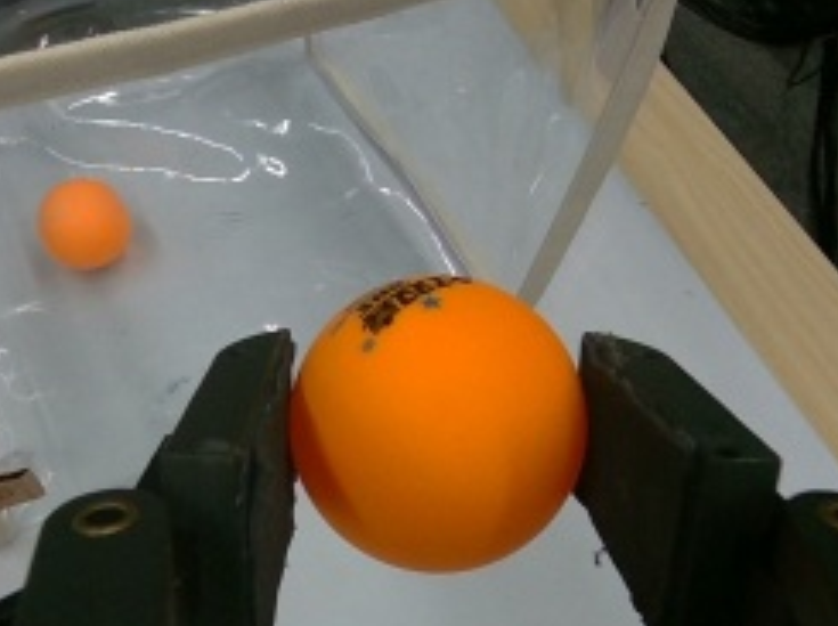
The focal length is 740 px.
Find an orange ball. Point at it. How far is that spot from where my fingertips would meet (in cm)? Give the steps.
Where the fingertips would meet: pixel (433, 405), depth ≈ 11.2 cm
Orange ball: pixel (87, 227), depth ≈ 32.2 cm
Ahead = object depth - fingertip depth = 32.2 - 11.2 = 21.0 cm
Right of the fingertips ≈ -13.3 cm
Down from the fingertips ≈ -6.2 cm
Total distance = √(ahead² + right² + down²) = √(21.0² + (-13.3)² + (-6.2)²) = 25.6 cm
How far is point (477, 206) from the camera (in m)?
0.387
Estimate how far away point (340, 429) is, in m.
0.082
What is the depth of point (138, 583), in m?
0.060
